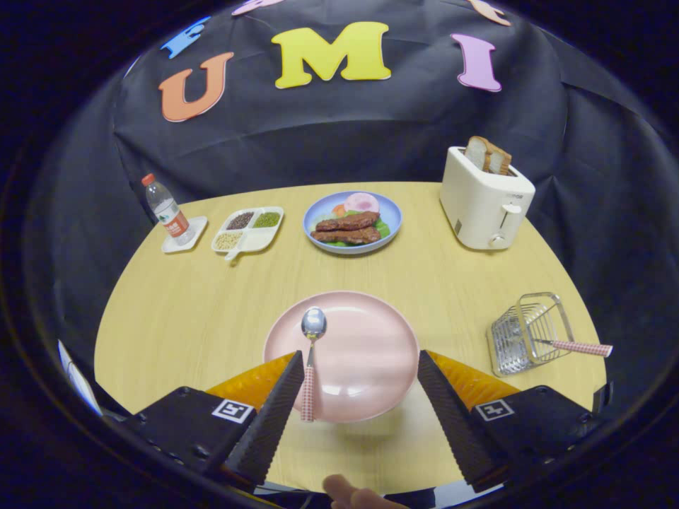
the spot at (273, 305) or the spot at (425, 418) farther away ... the spot at (273, 305)
the pink plate @ (361, 353) to the spot at (385, 305) straight line ... 0.08 m
farther target (the worktop @ (205, 310), the pink plate @ (361, 353)) ... the worktop
estimated 3D distance, the spot at (273, 305) to the worktop @ (205, 310) ... 0.14 m
the spot at (334, 152) distance from viewpoint ... 0.63 m
the spot at (385, 305) distance from viewpoint ... 0.30 m
